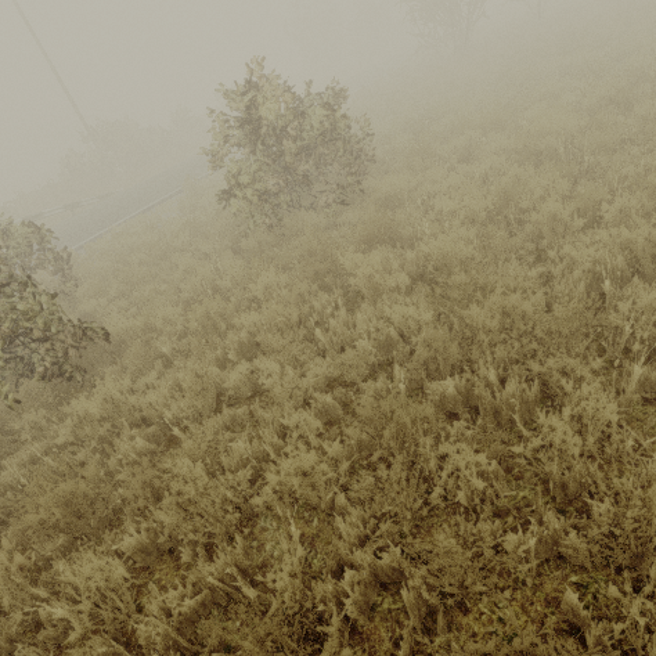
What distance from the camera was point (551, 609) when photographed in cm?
245

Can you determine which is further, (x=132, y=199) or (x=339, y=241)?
(x=132, y=199)

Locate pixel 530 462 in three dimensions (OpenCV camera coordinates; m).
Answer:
(1.48, 1.00, 3.26)

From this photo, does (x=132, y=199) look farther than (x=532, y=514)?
Yes

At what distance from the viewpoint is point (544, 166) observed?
266 inches

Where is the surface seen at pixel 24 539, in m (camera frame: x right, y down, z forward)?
(-2.75, 1.91, 3.81)

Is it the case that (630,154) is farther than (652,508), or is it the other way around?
(630,154)

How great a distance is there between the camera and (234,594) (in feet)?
9.63

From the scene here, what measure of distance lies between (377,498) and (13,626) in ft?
9.26

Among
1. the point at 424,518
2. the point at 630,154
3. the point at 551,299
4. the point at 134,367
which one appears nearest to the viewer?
the point at 424,518

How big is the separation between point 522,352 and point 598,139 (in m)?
5.00

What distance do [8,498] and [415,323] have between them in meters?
4.59

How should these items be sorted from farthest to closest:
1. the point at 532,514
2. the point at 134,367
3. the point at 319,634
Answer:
the point at 134,367 → the point at 532,514 → the point at 319,634

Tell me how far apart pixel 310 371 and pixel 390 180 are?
4802mm

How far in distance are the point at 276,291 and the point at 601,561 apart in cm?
476

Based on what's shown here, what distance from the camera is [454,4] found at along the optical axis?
72.5 ft

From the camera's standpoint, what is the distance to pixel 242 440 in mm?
4021

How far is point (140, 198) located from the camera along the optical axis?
18.0m

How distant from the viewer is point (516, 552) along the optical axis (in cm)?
233

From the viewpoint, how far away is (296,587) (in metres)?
2.41
